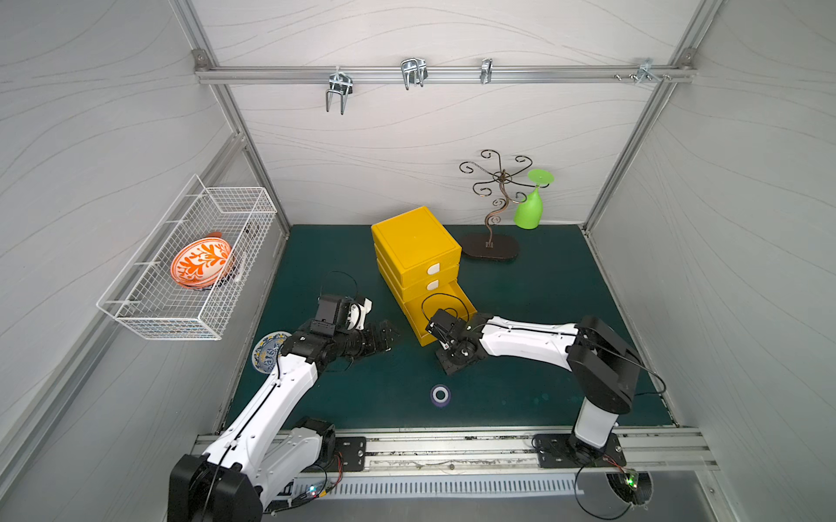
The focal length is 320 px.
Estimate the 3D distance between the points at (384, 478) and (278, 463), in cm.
29.8
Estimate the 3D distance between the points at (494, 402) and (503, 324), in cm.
34.1
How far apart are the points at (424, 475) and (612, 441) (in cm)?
46.2
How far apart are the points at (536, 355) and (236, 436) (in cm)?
46.1
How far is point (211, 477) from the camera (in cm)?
42.8
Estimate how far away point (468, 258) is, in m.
1.145
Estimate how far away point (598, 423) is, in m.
0.571
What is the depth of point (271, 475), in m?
0.493
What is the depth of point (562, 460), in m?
0.744
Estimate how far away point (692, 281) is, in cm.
80.0
